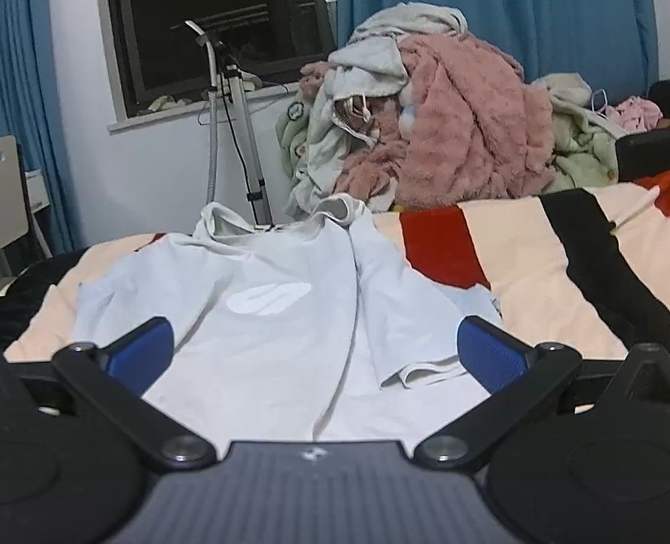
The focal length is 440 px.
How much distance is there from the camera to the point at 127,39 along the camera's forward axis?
156.0 centimetres

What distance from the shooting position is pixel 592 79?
1476 mm

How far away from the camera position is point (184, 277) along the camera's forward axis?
0.55 metres

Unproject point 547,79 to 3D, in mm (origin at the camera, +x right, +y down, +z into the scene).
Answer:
(773, -663, 1354)

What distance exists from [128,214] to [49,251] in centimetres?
40.0

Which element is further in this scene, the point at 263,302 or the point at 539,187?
the point at 539,187

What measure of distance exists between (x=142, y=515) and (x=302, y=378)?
0.31 metres

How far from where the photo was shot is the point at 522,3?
4.434ft

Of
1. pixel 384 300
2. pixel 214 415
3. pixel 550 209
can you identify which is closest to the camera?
pixel 214 415

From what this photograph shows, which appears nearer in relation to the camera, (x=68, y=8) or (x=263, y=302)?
(x=263, y=302)

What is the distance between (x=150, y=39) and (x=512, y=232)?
1717 mm

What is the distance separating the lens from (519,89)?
3.501ft

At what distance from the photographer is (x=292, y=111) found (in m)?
1.39

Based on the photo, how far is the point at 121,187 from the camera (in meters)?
1.73

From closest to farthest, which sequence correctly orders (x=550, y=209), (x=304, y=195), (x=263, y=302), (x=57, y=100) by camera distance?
1. (x=263, y=302)
2. (x=550, y=209)
3. (x=304, y=195)
4. (x=57, y=100)

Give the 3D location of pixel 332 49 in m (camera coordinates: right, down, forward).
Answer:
(-0.006, -0.873, 1.600)

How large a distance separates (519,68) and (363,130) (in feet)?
1.91

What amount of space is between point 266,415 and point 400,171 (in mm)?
895

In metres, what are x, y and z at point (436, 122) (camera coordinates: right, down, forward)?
(0.250, -0.361, 1.024)

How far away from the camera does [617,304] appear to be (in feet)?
1.30

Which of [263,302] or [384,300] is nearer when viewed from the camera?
[384,300]

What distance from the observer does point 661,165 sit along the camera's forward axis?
0.94m

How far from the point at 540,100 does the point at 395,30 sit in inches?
18.76
